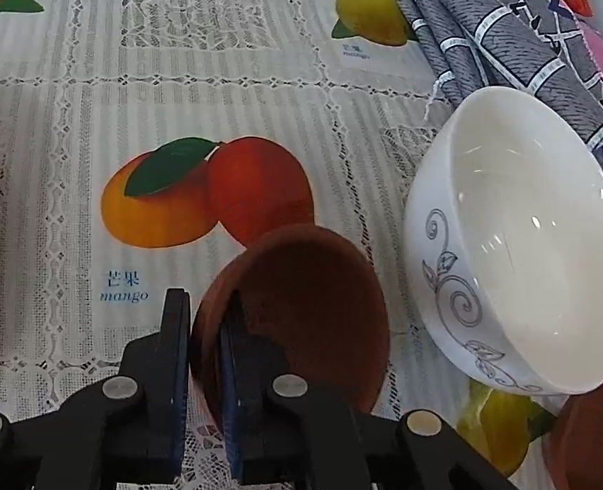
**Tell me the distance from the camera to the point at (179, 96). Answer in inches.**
7.0

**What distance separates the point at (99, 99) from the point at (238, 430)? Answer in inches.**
5.9

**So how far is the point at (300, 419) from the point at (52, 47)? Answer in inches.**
7.5

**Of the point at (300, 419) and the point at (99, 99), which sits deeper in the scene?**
point at (99, 99)

